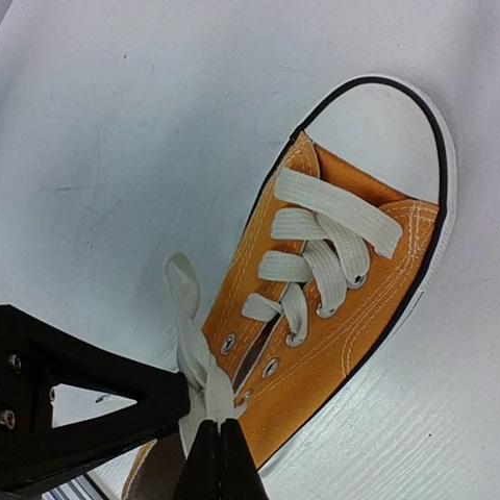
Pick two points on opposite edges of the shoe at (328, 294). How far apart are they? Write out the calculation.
Physical span ≈ 7.9 cm
Edge pixels: (249, 219), (380, 343)
Apparent span = √((380 - 249)² + (343 - 219)²) = 180 px
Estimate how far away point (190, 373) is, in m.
0.12
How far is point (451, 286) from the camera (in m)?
0.15
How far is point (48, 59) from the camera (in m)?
0.31
